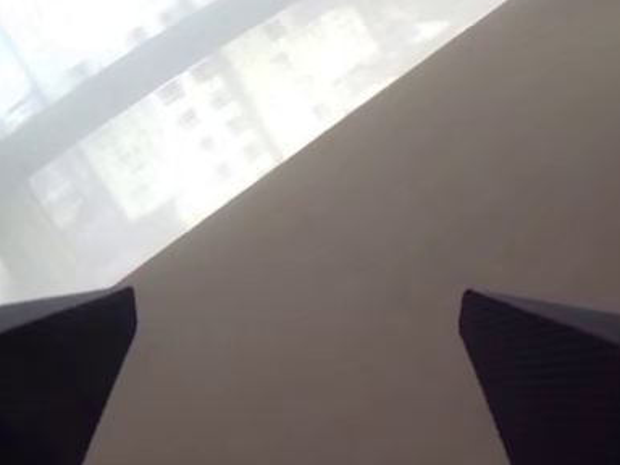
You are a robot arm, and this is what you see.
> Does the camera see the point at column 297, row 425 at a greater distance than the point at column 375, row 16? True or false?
False
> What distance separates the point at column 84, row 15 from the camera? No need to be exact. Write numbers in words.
Twenty-four inches
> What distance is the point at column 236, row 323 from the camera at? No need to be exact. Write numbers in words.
Fourteen inches
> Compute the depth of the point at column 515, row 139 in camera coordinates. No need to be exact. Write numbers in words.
Fifteen inches
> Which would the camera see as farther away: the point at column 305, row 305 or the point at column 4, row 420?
The point at column 305, row 305
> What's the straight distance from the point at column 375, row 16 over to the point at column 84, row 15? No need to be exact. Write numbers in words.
Sixteen inches
